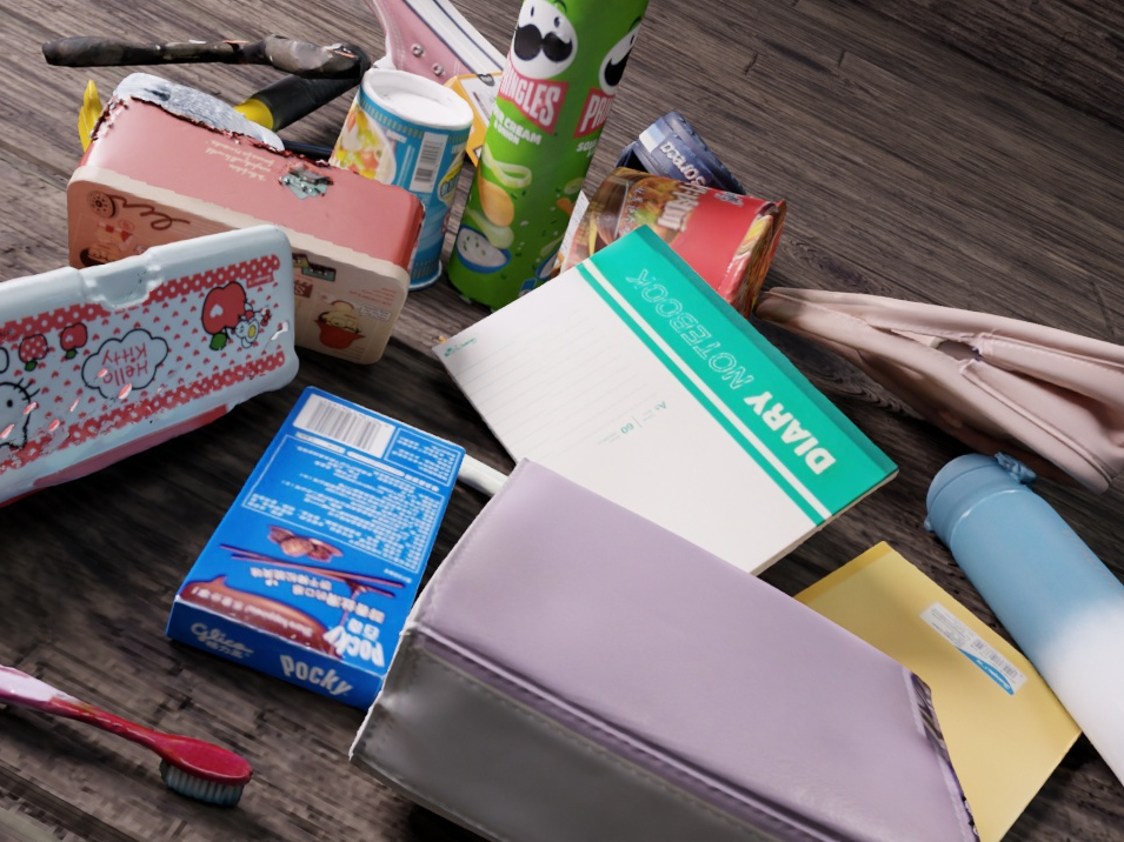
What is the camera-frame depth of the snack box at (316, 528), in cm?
46.9
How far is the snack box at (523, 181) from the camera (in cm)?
77.7
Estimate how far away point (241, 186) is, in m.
0.529
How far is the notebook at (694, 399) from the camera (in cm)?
56.6
